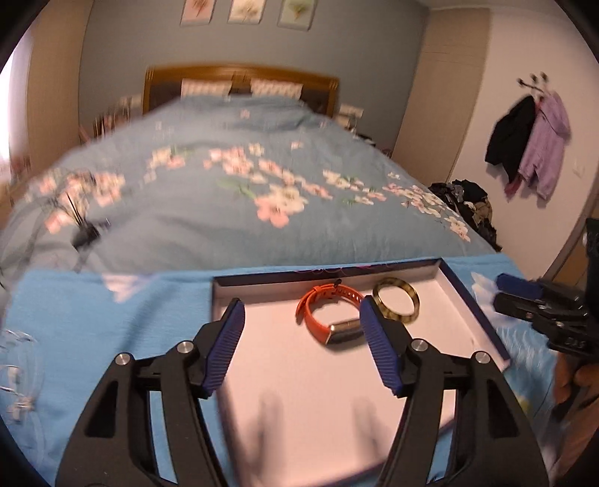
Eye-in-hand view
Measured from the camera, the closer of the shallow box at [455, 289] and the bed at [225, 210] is the shallow box.
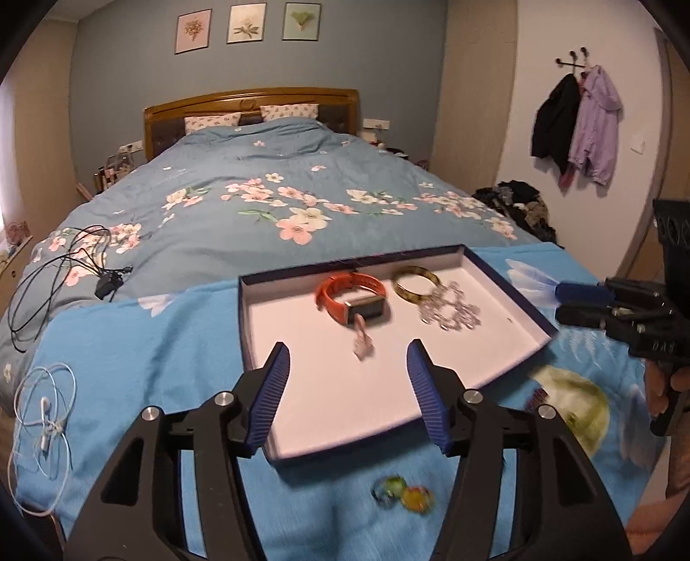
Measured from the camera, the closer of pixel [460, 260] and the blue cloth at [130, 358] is the blue cloth at [130, 358].
